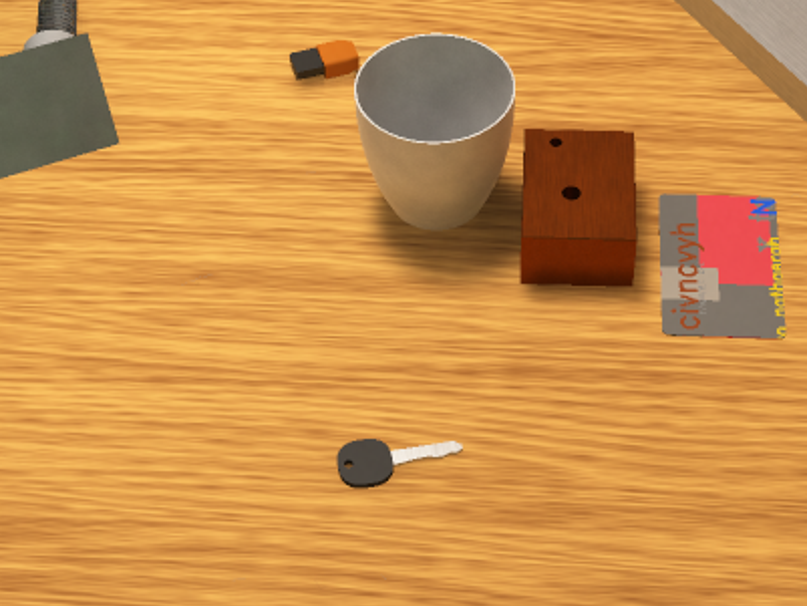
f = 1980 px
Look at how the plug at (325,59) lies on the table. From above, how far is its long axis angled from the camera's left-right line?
~17 deg

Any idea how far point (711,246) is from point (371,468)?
~0.196 m

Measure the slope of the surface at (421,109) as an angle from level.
~77 deg

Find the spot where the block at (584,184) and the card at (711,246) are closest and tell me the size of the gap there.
~0.013 m

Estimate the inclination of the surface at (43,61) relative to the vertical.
~37 deg

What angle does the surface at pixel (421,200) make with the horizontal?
~77 deg

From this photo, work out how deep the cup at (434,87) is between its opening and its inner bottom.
~0.063 m

